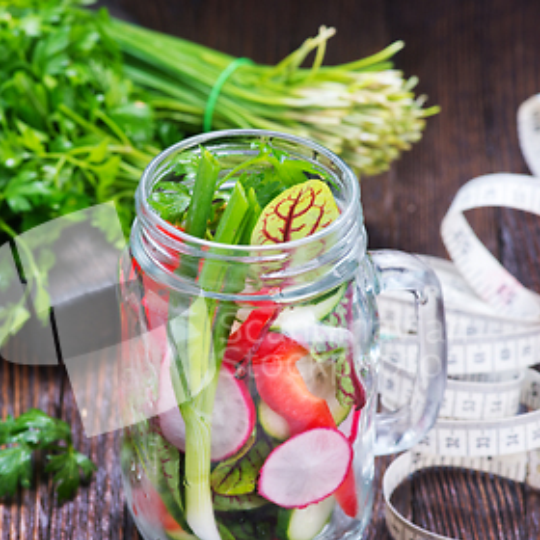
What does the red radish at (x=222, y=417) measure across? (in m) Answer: 0.030 metres
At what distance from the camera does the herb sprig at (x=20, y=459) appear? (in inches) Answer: 21.0 inches
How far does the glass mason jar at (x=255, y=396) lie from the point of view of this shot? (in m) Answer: 0.450 metres
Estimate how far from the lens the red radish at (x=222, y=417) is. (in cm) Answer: 45.2 centimetres
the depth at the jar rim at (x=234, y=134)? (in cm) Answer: 47.6 centimetres
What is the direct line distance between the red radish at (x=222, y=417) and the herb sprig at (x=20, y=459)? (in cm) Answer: 11.1 centimetres
